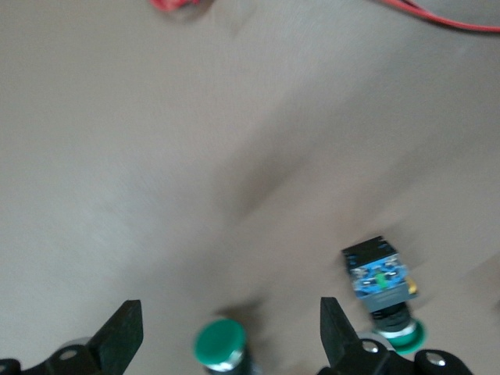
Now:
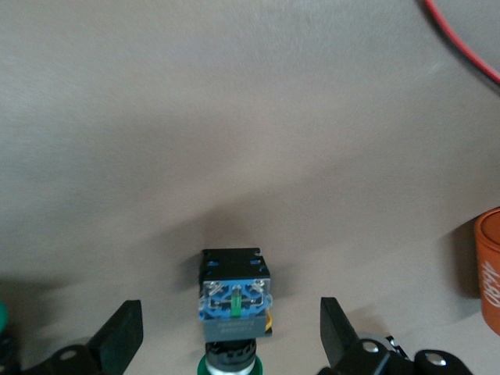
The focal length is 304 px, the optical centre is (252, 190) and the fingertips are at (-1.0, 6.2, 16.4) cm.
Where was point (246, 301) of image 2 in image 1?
[387, 274]
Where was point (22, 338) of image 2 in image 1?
[250, 343]
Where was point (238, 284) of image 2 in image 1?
[376, 264]
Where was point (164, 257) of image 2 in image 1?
[317, 263]
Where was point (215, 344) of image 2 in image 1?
[377, 313]
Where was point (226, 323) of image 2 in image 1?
[379, 295]
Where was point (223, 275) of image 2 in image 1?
[362, 262]
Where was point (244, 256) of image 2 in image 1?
[372, 245]
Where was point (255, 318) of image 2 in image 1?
[398, 285]
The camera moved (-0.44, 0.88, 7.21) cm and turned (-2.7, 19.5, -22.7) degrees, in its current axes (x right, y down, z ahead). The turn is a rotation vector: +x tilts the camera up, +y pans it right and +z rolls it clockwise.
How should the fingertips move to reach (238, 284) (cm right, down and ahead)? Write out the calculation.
Same point in image 1: (376, 264)
Lens distortion: small
Corrected for the turn = (376, 264) rotated by (2.7, -19.5, 22.7) degrees = (236, 265)
Parallax in y = 265 - 284 = -19 px
Pixels from centre = 265 - 190 = 75 px
Depth = (focal length × move down - pixels from centre × move ahead) / parallax = (304 × 0.88 - 75 × 7.21) / (-19) = (267.52 - 540.75) / (-19) = -273.23 / (-19) = 14.4 cm
Right of the camera = (x - centre x) × depth / focal length = (238 - 252) × 14.4 / 304 = -0.7 cm
Down from the camera = (y - centre y) × depth / focal length = (284 - 190) × 14.4 / 304 = 4.5 cm
From the fingertips = (right, down, depth) - fingertips = (-0.7, 4.5, 14.4) - (-1.0, 6.2, 16.4) = (0.3, -1.7, -2.0) cm
Would the fingertips close on that exact spot? no
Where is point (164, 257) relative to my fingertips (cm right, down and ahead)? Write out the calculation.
Same point in image 1: (317, 263)
Lens distortion: small
Corrected for the turn = (317, 263) rotated by (2.7, -19.5, 22.7) degrees = (185, 247)
Parallax in x = 185 - 164 = 21 px
Pixels from centre = 185 - 252 = -67 px
Depth = (focal length × move right - pixels from centre × move ahead) / parallax = (304 × (-0.44) - (-67) × 7.21) / 21 = (-133.76 - (-483.07)) / 21 = 349.31 / 21 = 16.6 cm
Right of the camera = (x - centre x) × depth / focal length = (164 - 252) × 16.6 / 304 = -4.8 cm
Down from the camera = (y - centre y) × depth / focal length = (257 - 190) × 16.6 / 304 = 3.7 cm
From the fingertips = (right, down, depth) - fingertips = (-4.8, 3.7, 16.6) - (-1.0, 6.2, 16.4) = (-3.8, -2.5, 0.2) cm
Would the fingertips close on that exact spot? no
